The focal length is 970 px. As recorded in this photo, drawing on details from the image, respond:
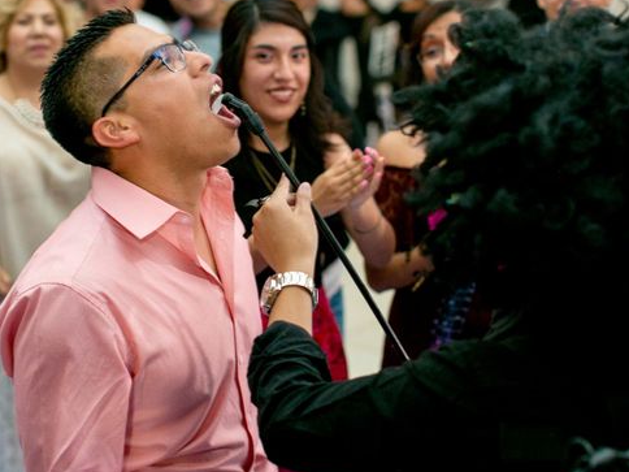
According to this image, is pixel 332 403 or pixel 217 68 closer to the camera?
pixel 332 403

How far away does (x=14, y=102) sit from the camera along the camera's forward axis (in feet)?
8.71

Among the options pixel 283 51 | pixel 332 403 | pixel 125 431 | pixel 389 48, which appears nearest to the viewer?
pixel 332 403

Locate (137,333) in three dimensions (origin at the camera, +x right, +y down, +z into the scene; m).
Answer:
(-0.25, 0.14, 1.34)

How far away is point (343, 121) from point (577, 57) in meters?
1.57

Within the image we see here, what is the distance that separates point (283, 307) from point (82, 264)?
295mm

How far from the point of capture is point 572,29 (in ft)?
3.57

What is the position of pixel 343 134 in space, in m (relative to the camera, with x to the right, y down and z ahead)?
(0.08, -0.26, 2.52)

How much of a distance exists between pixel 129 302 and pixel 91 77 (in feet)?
1.24

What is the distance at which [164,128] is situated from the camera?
149cm

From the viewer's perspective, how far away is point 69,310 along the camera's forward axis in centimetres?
129

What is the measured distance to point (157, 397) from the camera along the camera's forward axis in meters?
1.37

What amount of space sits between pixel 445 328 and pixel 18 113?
1.30 m

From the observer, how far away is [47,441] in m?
1.32

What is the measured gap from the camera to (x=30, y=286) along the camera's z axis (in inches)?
51.4

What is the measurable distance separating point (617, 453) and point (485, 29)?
488 mm

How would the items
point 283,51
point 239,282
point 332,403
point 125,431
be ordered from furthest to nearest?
point 283,51, point 239,282, point 125,431, point 332,403

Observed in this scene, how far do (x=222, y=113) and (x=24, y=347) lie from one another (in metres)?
0.50

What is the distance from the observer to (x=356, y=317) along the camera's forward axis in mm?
4751

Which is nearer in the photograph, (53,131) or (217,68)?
(53,131)

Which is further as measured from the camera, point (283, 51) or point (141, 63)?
point (283, 51)

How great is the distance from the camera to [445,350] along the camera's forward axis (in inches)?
41.8

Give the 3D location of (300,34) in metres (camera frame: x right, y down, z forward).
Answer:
(-0.03, -0.49, 2.35)
